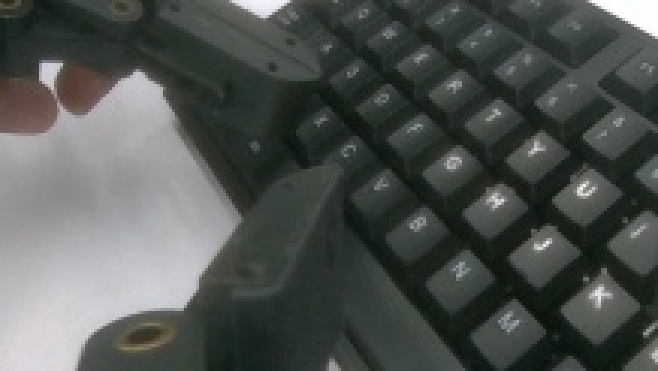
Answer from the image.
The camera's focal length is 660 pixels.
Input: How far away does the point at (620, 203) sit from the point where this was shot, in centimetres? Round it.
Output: 15 cm
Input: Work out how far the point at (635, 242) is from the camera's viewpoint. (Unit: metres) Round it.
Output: 0.14 m
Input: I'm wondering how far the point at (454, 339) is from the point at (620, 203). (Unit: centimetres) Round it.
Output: 5 cm
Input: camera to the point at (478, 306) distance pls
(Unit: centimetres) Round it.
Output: 15 cm
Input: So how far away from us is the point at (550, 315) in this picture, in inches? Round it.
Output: 6 in
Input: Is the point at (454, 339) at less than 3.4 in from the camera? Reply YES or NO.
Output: NO
